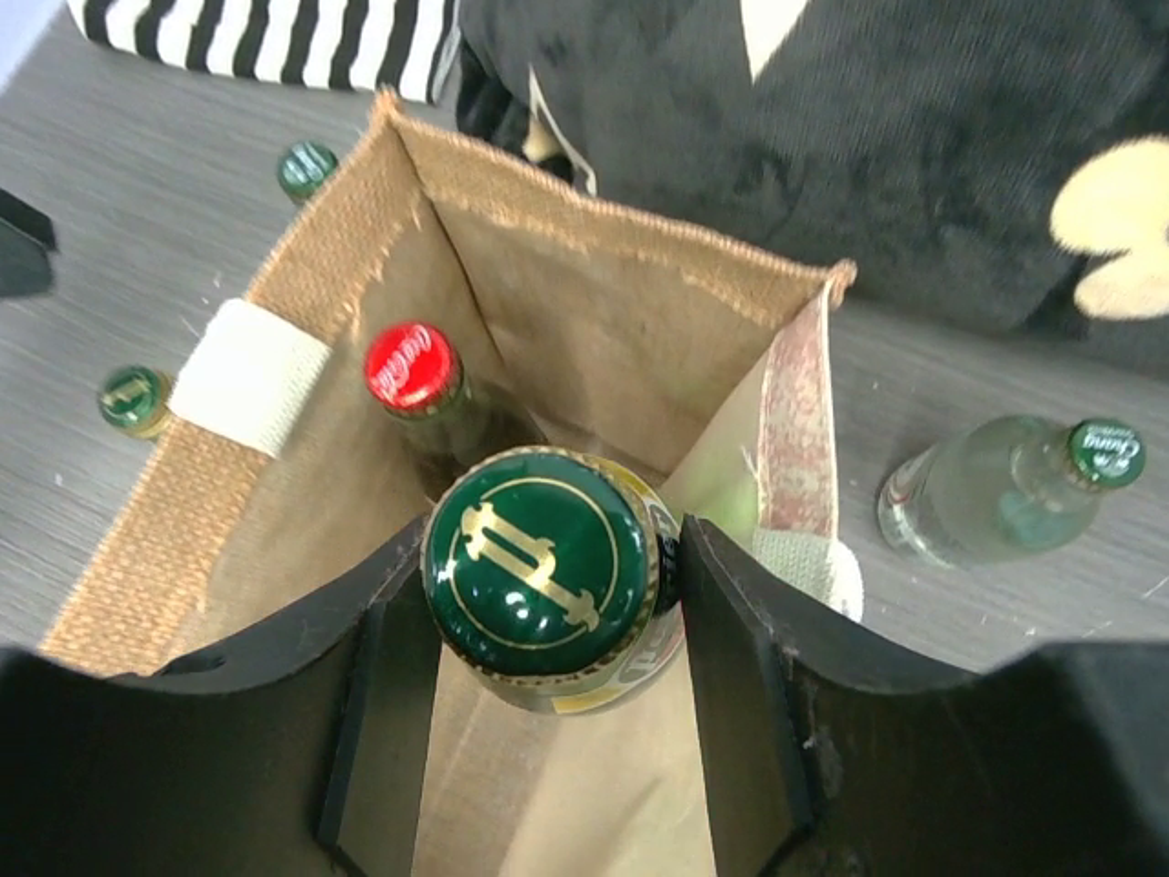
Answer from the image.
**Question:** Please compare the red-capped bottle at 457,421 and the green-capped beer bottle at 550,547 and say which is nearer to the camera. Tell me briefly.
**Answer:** The green-capped beer bottle is nearer the lens.

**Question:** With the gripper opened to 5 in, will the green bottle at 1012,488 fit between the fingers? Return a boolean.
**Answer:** True

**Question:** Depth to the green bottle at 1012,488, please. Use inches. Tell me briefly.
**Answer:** It's 11.5 in away.

